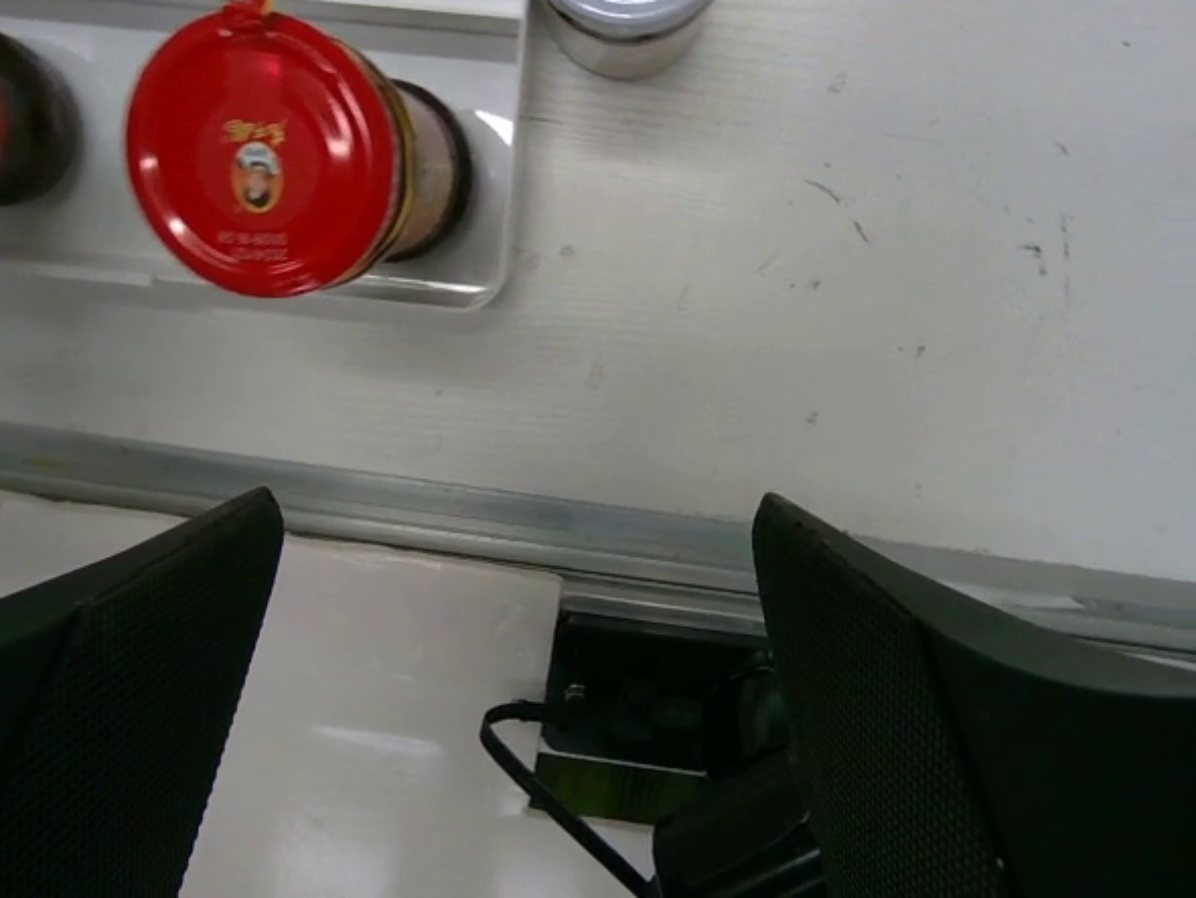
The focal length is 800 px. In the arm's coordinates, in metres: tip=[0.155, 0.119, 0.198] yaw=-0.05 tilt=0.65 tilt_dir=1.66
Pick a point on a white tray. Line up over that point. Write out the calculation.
White tray: pixel (98, 27)
Spot straight below the gripper: (580, 351)
Offset right in the picture ≈ -0.191 m
Offset up in the picture ≈ 0.127 m
Picture right, in the arm's axes = (cos(yaw), sin(yaw)) = (cos(-0.05), sin(-0.05)) = (0.999, -0.050)
Picture up, in the arm's axes = (-sin(yaw), cos(yaw)) = (0.050, 0.999)
Move = offset right × picture right + offset up × picture up = -0.191 × (0.999, -0.050) + 0.127 × (0.050, 0.999) = (-0.184, 0.136) m
Target = tip + move = (0.155, 0.119) + (-0.184, 0.136) = (-0.029, 0.255) m
Distance to move = √((-0.184)² + 0.136²) = 0.229 m
Lined up to begin with (within 0.02 m)? 0.229 ≥ 0.02, so no
